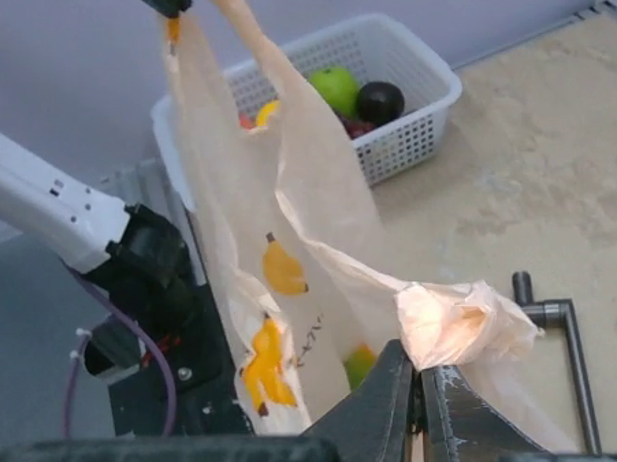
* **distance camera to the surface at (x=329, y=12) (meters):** 0.847
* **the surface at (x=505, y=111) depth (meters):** 0.790
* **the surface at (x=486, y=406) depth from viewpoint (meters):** 0.092
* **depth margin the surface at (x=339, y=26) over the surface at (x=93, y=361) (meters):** 0.148
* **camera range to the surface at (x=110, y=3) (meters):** 0.765
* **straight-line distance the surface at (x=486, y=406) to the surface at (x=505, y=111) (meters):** 0.764
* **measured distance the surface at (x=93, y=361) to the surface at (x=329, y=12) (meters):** 0.538
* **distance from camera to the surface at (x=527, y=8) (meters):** 0.928
